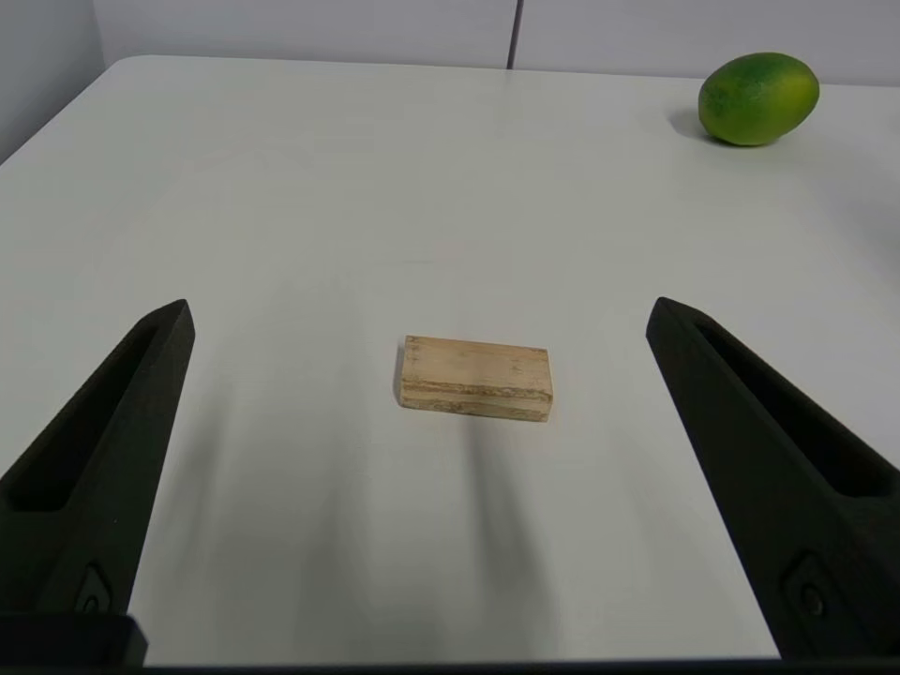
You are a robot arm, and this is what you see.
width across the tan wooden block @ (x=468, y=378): 31 mm.
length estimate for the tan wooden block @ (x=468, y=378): 60 mm.
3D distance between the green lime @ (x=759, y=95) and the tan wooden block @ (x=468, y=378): 358 mm.
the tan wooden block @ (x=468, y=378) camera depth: 241 mm.
